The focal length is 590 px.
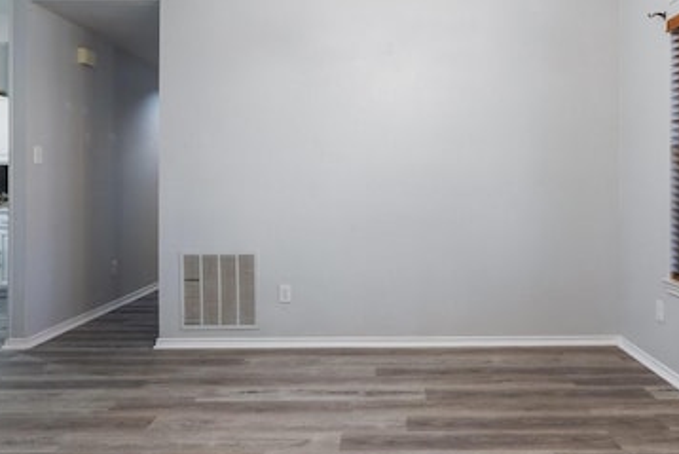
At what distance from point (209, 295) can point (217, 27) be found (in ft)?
6.37

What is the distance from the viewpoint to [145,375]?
154 inches

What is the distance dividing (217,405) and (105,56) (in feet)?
12.2

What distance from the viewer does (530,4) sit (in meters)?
4.10

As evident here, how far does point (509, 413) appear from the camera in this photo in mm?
3062

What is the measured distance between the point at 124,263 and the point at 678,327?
16.3 ft

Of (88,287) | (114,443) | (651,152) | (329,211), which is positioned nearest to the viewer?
(114,443)

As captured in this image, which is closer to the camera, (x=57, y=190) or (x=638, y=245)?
(x=638, y=245)

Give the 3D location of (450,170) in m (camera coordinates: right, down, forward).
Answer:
(0.82, -0.42, 4.25)

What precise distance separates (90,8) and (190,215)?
5.80ft

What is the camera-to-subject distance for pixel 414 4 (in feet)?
13.6

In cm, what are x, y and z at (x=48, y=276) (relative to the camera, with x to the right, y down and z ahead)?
(-222, 36, 484)

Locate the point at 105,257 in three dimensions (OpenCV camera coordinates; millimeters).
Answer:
(-2142, 262, 5761)

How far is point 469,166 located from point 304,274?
144 centimetres

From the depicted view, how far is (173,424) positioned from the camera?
3096 millimetres

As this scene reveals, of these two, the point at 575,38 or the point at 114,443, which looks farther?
the point at 575,38

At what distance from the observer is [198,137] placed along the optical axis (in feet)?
14.4

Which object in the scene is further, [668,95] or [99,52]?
[99,52]

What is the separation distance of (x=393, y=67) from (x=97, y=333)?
10.2 ft

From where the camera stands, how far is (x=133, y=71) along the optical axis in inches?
246

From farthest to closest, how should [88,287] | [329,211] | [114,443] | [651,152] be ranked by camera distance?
[88,287]
[329,211]
[651,152]
[114,443]

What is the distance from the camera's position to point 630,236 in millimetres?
4010

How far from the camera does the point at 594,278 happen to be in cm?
423
